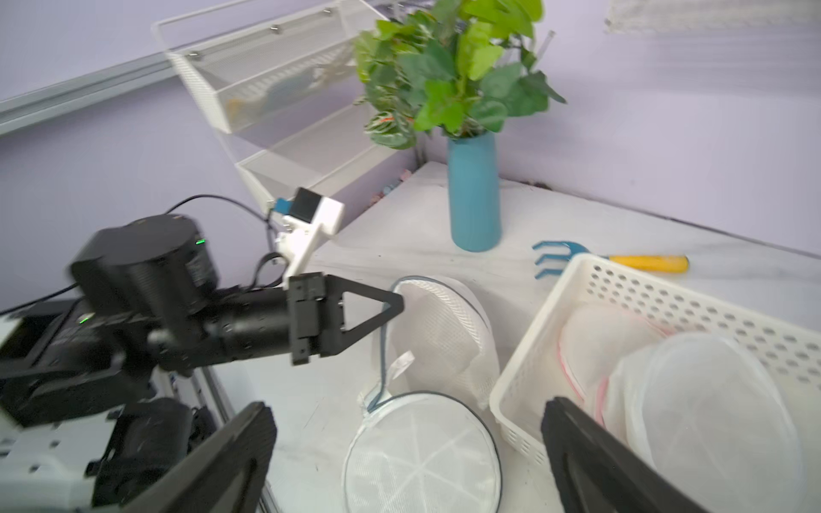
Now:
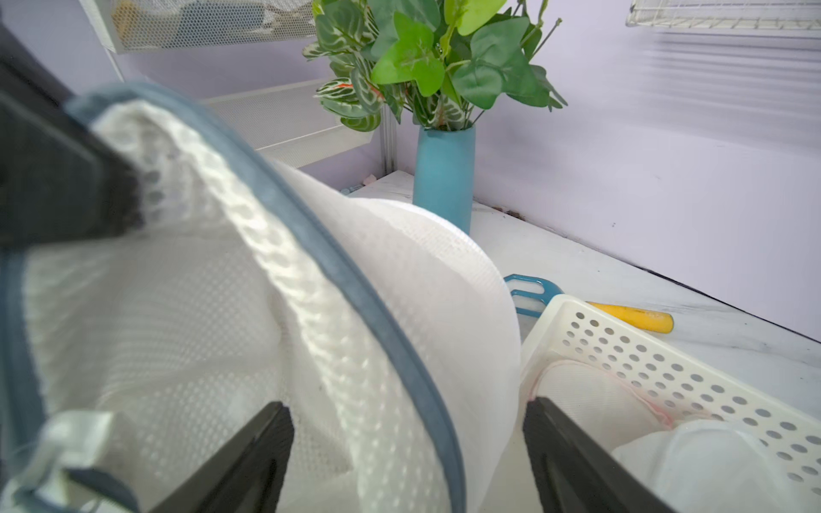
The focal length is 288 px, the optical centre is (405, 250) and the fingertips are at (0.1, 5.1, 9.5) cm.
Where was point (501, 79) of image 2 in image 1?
[506, 107]
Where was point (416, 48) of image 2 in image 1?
[441, 100]
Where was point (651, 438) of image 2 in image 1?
[646, 349]
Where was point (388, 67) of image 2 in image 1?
[423, 117]
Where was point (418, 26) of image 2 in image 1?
[441, 84]
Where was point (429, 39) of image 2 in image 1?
[449, 89]
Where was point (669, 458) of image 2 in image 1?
[655, 360]
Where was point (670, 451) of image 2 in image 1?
[657, 355]
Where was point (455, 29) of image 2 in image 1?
[466, 76]
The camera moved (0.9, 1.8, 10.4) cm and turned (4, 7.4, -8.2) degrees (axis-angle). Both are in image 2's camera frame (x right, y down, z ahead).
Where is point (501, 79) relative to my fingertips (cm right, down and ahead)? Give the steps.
Match in image 1: (506, 107)
Lens distortion: small
Corrected for the turn = (506, 107) rotated by (-4, -7.4, 8.2) degrees = (480, 148)
Parallax in y = 148 - 79 = 69 px
Pixels from centre = 148 - 250 = -102 px
Depth = (focal length * move down - pixels from centre * move ahead) / parallax = (288 * 1.8 - (-102) * 10.4) / 69 = (518.4 - (-1060.8)) / 69 = 1579.2 / 69 = 22.9 cm
Right of the camera: about 7.7 cm
Down from the camera: about -12.7 cm
Offset = (right, down, depth) - fingertips = (7.7, -12.7, 22.9) - (0.1, 5.1, 9.5) = (7.6, -17.8, 13.4) cm
Between the fingers? no
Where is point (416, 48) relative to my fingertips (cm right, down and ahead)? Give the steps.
Match in image 1: (441, 100)
Lens distortion: small
Corrected for the turn = (441, 100) rotated by (-4, -7.4, 8.2) degrees = (422, 130)
Parallax in y = 130 - 48 = 82 px
Pixels from centre = 130 - 250 = -120 px
Depth = (focal length * move down - pixels from centre * move ahead) / parallax = (288 * 1.8 - (-120) * 10.4) / 82 = (518.4 - (-1248)) / 82 = 1766.4 / 82 = 21.5 cm
Right of the camera: about 0.8 cm
Down from the camera: about -14.0 cm
Offset = (right, down, depth) - fingertips = (0.8, -14.0, 21.5) - (0.1, 5.1, 9.5) = (0.7, -19.1, 12.0) cm
Between the fingers? no
